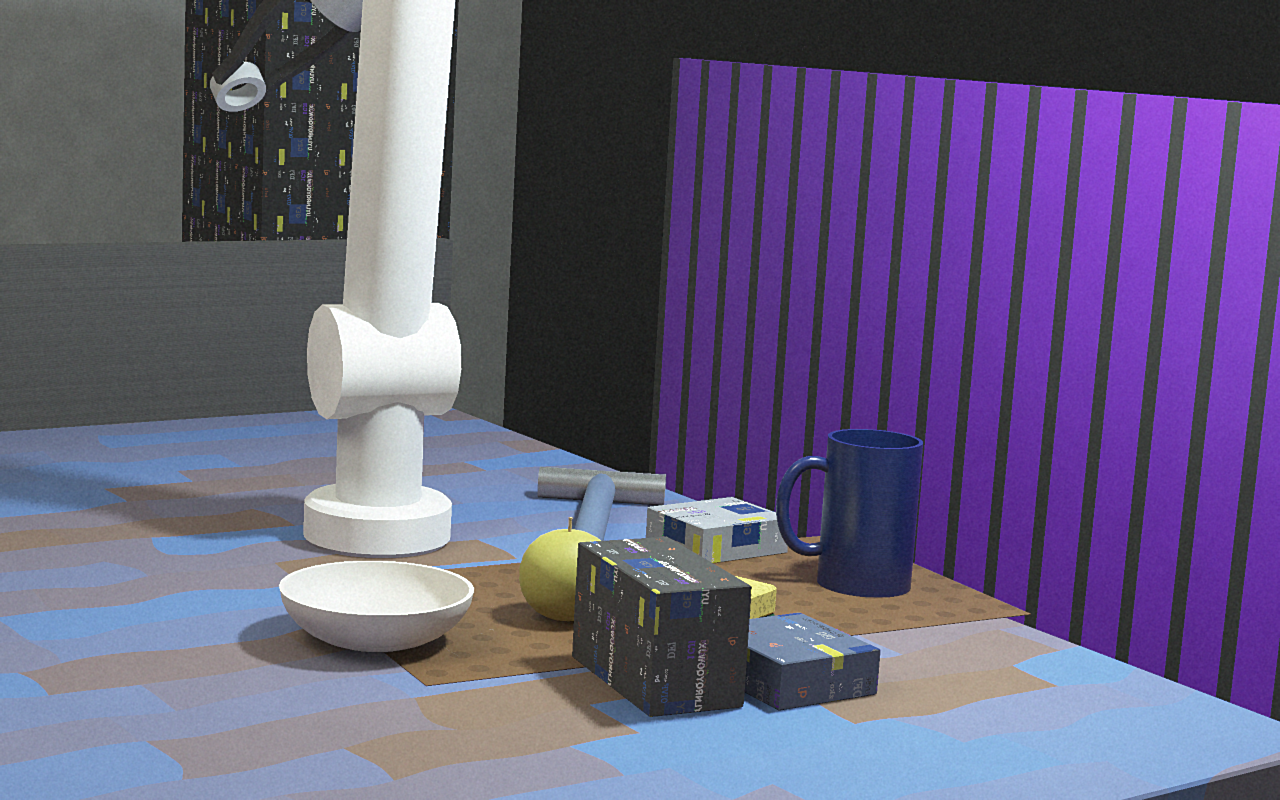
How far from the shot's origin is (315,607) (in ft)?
4.135

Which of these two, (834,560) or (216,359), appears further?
(216,359)

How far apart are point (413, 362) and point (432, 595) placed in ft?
0.730

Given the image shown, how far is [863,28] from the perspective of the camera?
16.559ft

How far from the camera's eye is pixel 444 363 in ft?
4.990

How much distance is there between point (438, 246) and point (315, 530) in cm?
63.6

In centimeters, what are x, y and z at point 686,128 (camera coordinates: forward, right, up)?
(224.6, 5.2, 30.6)

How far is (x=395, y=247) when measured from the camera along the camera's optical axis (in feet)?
4.876

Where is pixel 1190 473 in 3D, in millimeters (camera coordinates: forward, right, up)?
(1687, 466, -62)

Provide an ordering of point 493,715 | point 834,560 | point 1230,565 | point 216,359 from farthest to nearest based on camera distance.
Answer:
1. point 216,359
2. point 1230,565
3. point 834,560
4. point 493,715

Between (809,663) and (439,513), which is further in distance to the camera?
(439,513)

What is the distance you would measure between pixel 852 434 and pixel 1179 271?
0.357m

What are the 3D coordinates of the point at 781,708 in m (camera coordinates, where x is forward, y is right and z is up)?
(1.228, 0.087, -0.190)

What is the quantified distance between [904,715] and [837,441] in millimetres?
299

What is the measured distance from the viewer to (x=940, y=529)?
194.3 cm

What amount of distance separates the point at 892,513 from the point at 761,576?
0.118 m

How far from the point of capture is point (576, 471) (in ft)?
5.679

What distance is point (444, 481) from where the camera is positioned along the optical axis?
178.0 cm

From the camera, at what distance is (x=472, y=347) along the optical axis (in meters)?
5.851

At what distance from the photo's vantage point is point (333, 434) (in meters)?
1.950

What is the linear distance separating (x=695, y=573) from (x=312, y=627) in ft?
0.816

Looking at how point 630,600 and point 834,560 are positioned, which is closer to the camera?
point 630,600

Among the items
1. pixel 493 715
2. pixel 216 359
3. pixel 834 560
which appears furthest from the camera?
pixel 216 359
